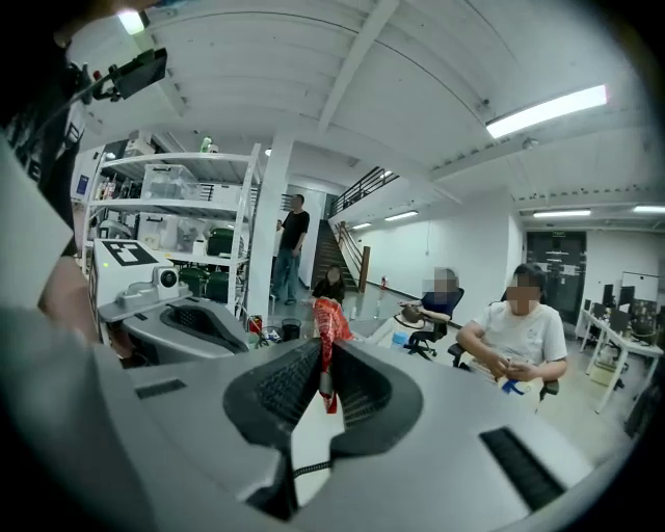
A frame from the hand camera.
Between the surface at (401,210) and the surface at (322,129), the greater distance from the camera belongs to the surface at (401,210).
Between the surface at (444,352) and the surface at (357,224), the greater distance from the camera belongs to the surface at (357,224).
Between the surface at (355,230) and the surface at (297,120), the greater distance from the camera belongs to the surface at (355,230).
